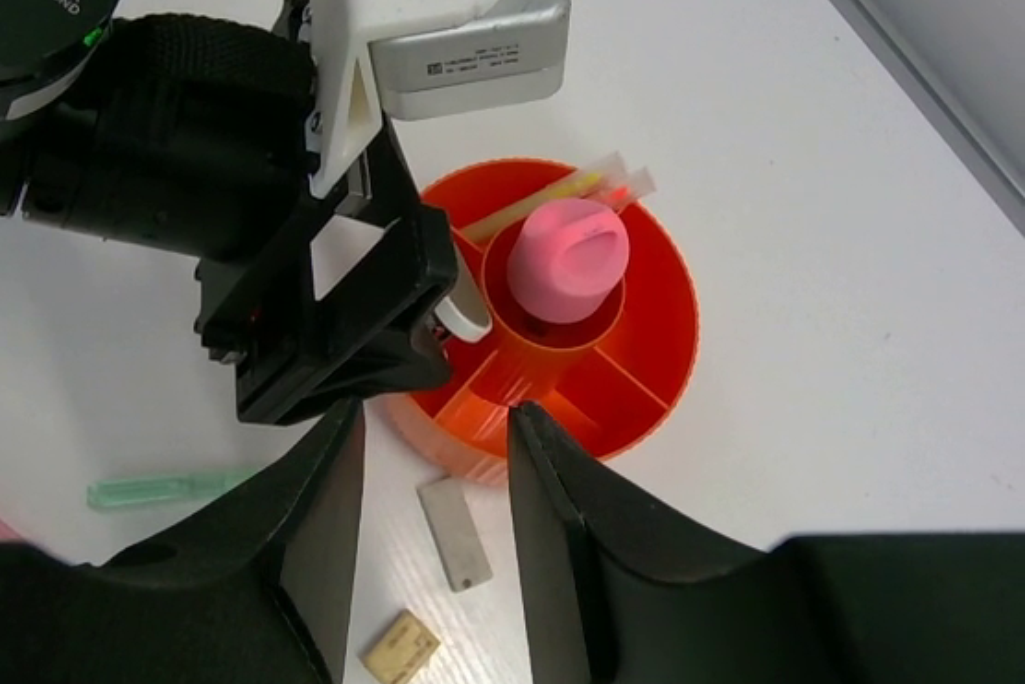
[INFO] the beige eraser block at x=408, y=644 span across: 2 cm
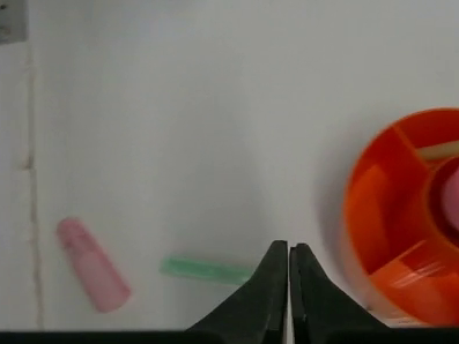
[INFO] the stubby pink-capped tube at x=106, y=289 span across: 3 cm
